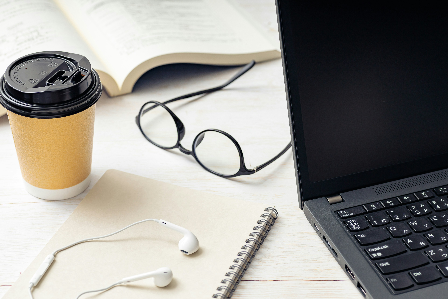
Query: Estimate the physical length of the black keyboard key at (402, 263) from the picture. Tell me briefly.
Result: About 3.4cm, I think.
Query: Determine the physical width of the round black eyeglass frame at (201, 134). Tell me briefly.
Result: That'd be about 13.4cm.
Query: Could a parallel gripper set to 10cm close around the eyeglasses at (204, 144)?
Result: No
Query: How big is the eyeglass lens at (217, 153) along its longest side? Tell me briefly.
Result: Maybe 4.9cm.
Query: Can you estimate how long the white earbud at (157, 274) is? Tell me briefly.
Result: That's around 3.8cm.
